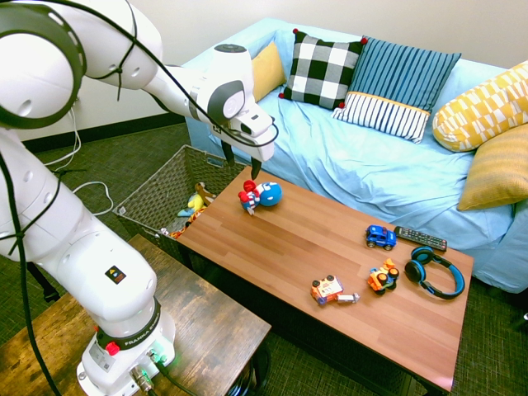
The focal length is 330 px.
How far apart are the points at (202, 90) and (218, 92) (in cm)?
3.3
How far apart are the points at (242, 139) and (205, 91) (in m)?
0.20
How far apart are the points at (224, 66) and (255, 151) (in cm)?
22.2
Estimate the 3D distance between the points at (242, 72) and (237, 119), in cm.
9.5
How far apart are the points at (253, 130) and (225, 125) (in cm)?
9.6
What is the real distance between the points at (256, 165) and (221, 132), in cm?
12.7
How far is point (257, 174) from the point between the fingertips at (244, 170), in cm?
4.9
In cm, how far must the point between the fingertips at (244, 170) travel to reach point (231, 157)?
5.1
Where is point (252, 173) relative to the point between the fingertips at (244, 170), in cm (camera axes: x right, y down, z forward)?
2.5, 1.3, -4.3
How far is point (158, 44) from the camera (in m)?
0.44
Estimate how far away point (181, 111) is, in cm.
67.0
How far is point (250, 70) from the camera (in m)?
0.69
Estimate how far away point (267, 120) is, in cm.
76.7
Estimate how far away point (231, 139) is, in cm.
85.0
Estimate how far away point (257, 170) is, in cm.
89.3
